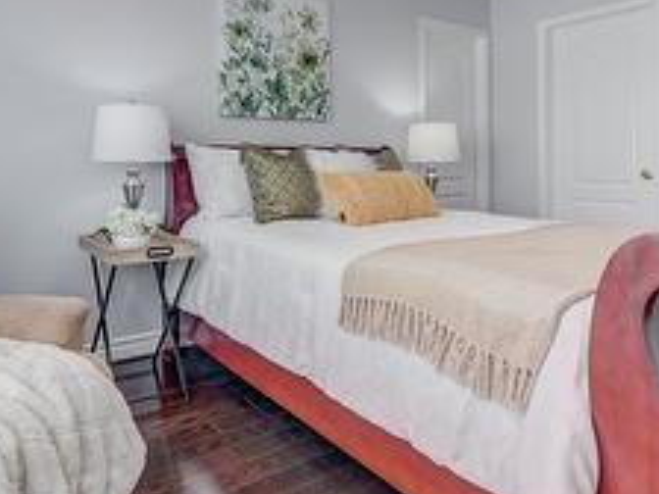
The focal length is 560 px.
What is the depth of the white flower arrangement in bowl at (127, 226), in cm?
241.0
